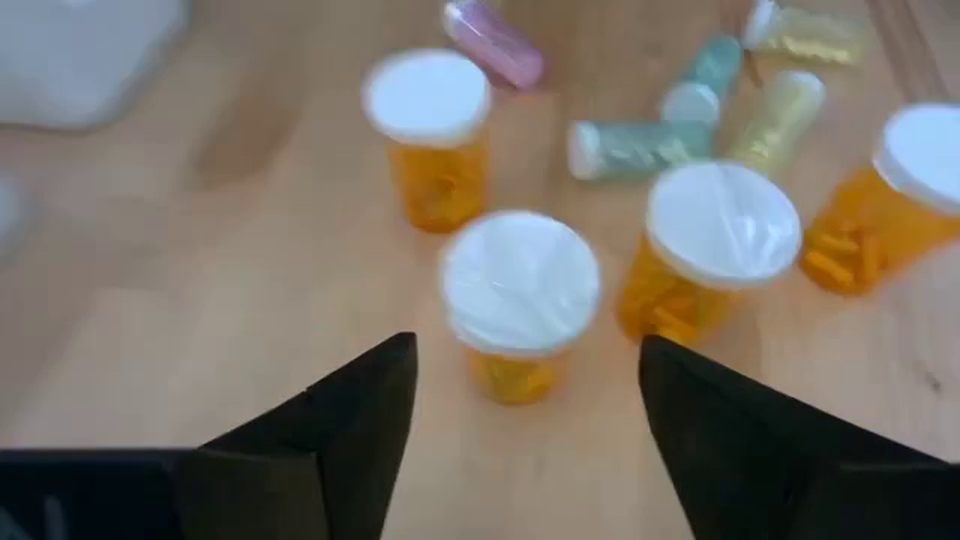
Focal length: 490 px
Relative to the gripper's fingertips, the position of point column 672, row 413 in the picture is lower.
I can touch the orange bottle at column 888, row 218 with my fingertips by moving 5 inches right, 1 inch up and 3 inches forward.
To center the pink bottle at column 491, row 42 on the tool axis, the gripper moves 0 inches left and 3 inches up.
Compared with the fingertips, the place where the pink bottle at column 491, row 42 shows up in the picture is higher.
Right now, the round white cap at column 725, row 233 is 3 inches from the gripper tips.
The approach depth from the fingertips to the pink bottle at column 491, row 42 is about 8 inches.
